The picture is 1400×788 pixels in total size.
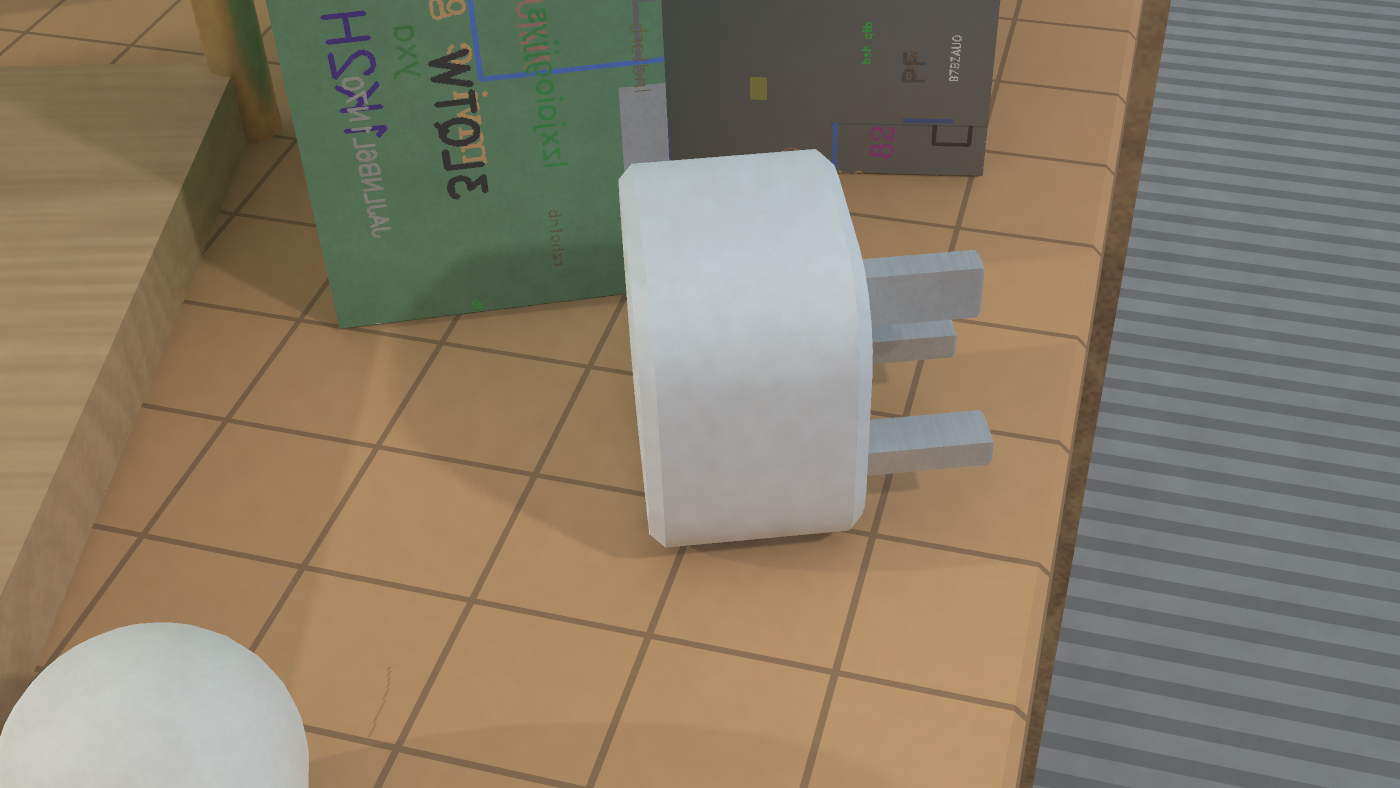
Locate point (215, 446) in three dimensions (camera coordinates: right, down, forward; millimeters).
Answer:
(-70, 8, 238)

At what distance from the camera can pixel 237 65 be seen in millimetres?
287

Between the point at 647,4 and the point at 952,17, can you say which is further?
the point at 952,17

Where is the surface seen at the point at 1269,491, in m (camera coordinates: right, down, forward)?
(0.483, 0.083, 1.388)

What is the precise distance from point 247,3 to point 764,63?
9.0cm

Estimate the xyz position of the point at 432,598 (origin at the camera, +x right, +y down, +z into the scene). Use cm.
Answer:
(-3.5, 2.7, 21.4)

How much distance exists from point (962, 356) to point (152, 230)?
0.414 ft

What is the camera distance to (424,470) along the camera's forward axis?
0.23m

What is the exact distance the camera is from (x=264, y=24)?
1.090 feet

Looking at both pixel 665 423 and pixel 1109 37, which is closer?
pixel 665 423

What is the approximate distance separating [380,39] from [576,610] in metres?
0.08

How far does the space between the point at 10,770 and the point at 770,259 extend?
98mm

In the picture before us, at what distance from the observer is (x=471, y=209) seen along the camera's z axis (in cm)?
24.5

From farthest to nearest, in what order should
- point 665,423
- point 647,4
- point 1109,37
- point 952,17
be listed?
point 1109,37
point 952,17
point 647,4
point 665,423

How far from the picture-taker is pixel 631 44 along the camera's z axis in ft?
0.76

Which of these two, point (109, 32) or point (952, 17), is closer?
point (952, 17)

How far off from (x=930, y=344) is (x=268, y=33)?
0.17m

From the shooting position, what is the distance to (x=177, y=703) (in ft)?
0.54

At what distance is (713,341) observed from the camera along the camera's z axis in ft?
0.62

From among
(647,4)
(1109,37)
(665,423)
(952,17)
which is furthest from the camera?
(1109,37)

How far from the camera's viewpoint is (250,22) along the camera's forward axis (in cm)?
28.5

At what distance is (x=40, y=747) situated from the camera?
0.531 ft

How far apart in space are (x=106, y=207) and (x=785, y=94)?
11.1 cm
